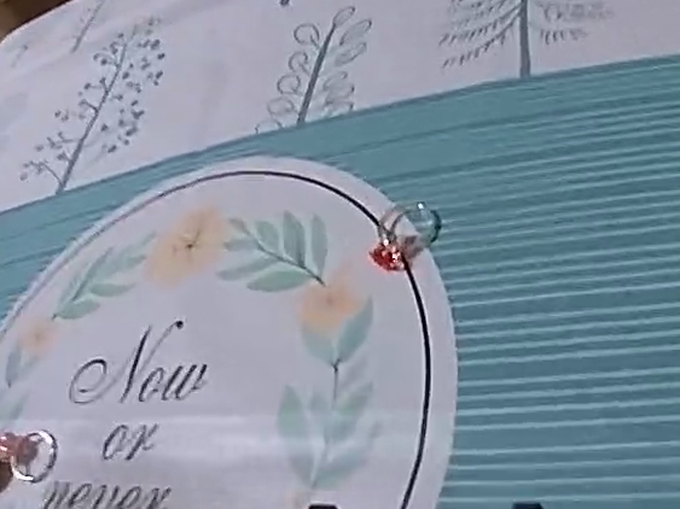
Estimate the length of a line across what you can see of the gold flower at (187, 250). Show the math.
True size ≈ 3.1 cm
Endpoints: (155, 281), (222, 217)
Size in pixels = √((222 − 155)² + (281 − 217)²) = 93 px
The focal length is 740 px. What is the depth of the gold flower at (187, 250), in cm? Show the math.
Depth = focal length × true size / size in pixels = 740 × 3.1 / 93 = 24.7 cm
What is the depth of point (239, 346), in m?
0.205
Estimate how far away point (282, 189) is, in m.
0.235
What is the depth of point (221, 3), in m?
0.334
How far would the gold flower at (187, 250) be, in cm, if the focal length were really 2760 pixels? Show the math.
Depth = focal length × true size / size in pixels = 2760 × 3.1 / 93 = 92.0 cm
